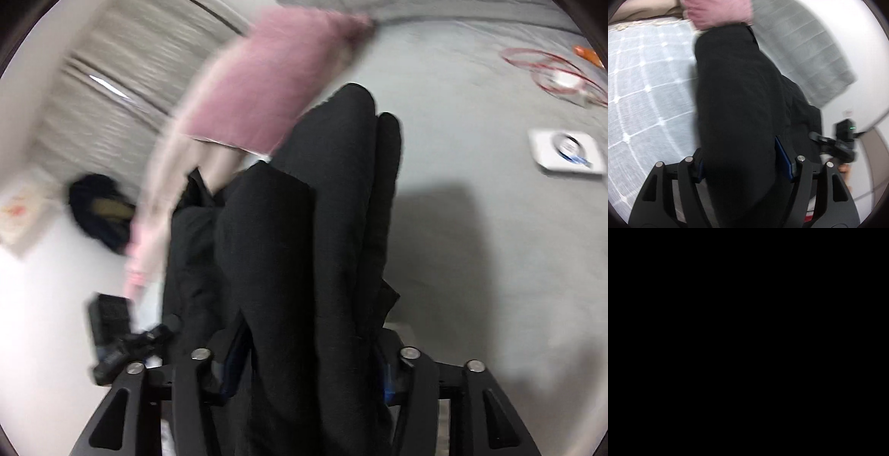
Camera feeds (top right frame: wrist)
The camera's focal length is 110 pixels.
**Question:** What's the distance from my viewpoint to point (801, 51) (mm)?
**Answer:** 676 millimetres

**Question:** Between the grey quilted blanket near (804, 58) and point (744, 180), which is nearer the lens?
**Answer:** point (744, 180)

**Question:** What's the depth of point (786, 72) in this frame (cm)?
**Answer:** 78.3 centimetres

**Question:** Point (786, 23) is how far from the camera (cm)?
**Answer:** 63.4 centimetres

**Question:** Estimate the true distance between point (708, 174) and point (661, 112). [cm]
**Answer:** 12.1 centimetres

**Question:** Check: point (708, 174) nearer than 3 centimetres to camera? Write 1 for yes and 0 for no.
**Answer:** 0

